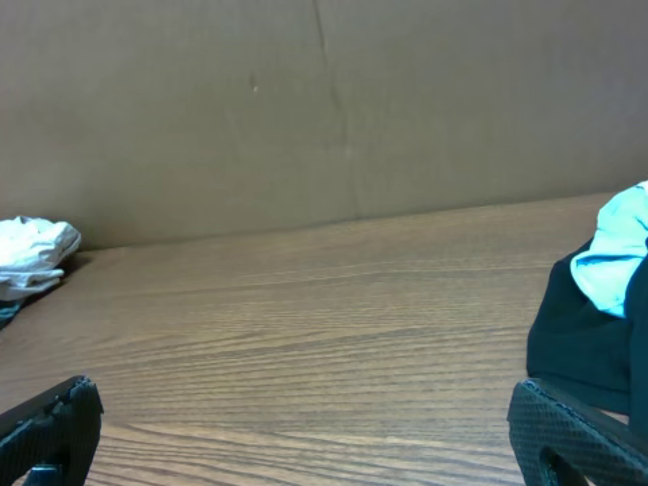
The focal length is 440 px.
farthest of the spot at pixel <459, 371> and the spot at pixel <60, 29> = The spot at pixel <60, 29>
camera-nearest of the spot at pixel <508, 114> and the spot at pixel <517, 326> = The spot at pixel <517, 326>
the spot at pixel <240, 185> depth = 65.4 cm
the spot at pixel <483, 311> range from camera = 40.7 cm
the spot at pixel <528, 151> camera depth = 55.7 cm
